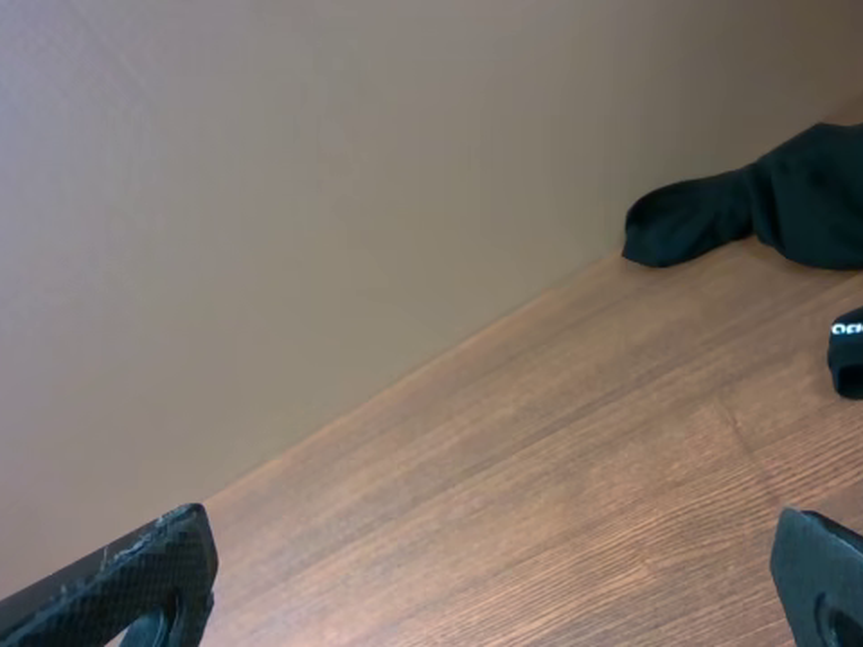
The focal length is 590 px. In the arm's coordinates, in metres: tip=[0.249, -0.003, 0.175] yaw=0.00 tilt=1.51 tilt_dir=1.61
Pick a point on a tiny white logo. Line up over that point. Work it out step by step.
Tiny white logo: at (860, 327)
Where the gripper would land: below the picture
Gap right in the picture ≈ 0.121 m
Gap up in the picture ≈ 0.209 m
Picture right, in the arm's axes = (cos(yaw), sin(yaw)) = (cos(0.00), sin(0.00)) = (1.000, 0.000)
Picture up, in the arm's axes = (-sin(yaw), cos(yaw)) = (0.000, 1.000)
Move = gap right × picture right + gap up × picture up = 0.121 × (1.000, 0.000) + 0.209 × (0.000, 1.000) = (0.121, 0.209) m
Target = tip + move = (0.249, -0.003) + (0.121, 0.209) = (0.370, 0.206) m
Length of the move = √(0.121² + 0.209²) = 0.241 m
Lined up to begin with (within 0.02 m)? 0.241 ≥ 0.02, so no
